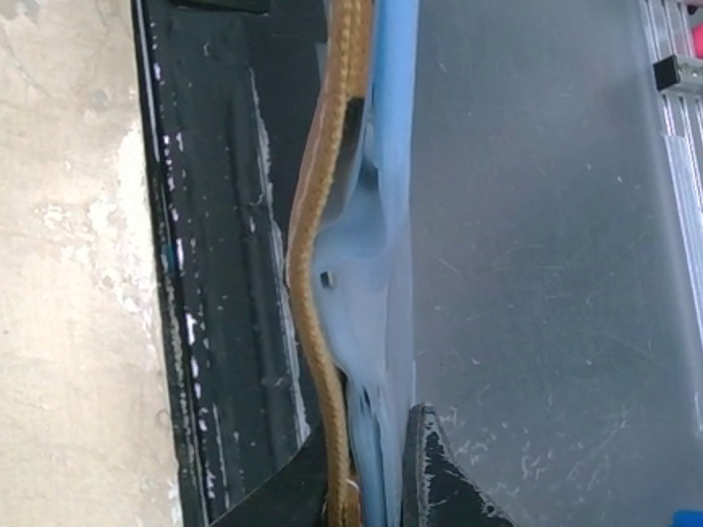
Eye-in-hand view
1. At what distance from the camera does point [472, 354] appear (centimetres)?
Around 51.5 centimetres.
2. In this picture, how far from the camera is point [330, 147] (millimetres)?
Around 89 millimetres.
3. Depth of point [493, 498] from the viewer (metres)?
Around 0.500 metres.
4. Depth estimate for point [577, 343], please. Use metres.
Around 0.573 metres.
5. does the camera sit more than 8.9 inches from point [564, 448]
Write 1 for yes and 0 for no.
1
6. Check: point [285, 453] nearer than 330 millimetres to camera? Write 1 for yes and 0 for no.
0
